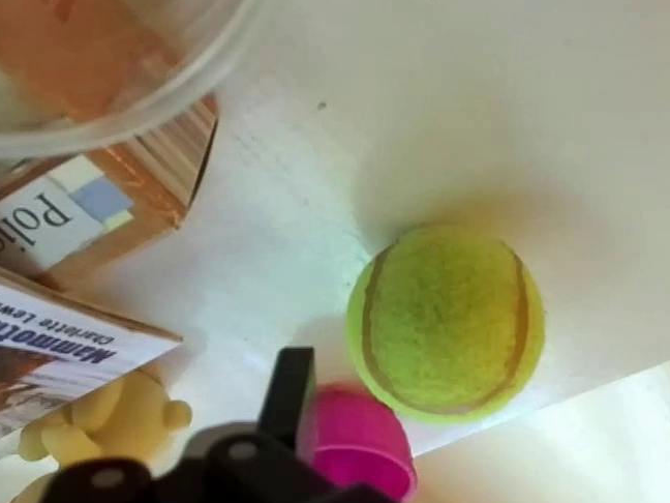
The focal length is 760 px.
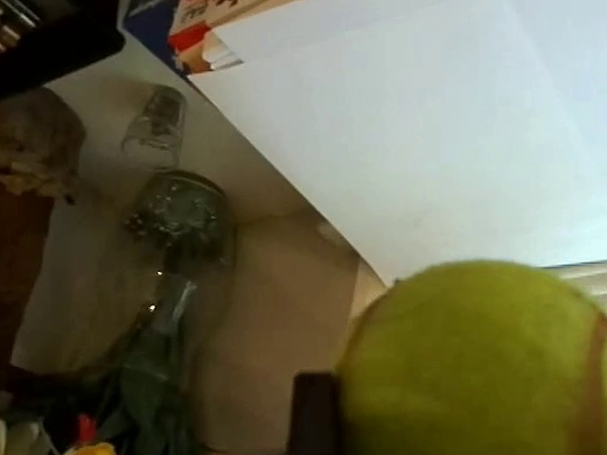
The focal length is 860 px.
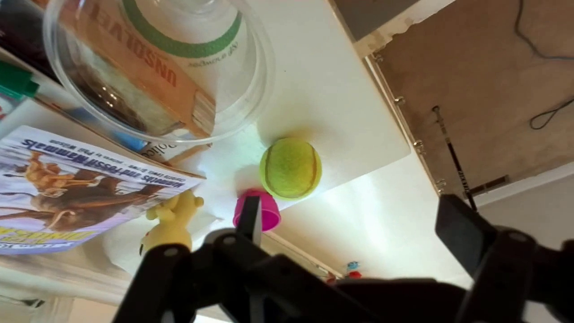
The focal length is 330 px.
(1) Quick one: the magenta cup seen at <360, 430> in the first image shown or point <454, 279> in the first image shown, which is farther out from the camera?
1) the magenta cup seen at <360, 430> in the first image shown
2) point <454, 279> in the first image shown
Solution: 1) the magenta cup seen at <360, 430> in the first image shown
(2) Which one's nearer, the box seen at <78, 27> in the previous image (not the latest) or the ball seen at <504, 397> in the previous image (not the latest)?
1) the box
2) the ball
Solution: 2) the ball
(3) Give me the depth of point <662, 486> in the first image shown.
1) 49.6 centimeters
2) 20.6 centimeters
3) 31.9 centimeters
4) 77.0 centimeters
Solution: 4) 77.0 centimeters
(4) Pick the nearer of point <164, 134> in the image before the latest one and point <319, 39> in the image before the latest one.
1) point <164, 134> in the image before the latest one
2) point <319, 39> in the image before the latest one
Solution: 2) point <319, 39> in the image before the latest one
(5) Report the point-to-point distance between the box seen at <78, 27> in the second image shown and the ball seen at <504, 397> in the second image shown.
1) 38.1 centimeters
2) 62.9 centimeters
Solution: 2) 62.9 centimeters
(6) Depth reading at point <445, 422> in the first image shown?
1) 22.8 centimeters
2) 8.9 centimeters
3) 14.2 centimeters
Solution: 1) 22.8 centimeters
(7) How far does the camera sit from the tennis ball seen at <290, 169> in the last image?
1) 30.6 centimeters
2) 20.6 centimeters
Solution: 1) 30.6 centimeters
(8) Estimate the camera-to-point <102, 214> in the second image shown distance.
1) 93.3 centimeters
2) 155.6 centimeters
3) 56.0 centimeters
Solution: 1) 93.3 centimeters
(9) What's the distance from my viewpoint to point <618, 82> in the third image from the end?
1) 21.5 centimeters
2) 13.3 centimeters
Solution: 1) 21.5 centimeters
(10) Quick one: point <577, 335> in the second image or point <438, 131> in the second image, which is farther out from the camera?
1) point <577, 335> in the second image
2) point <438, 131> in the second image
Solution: 2) point <438, 131> in the second image
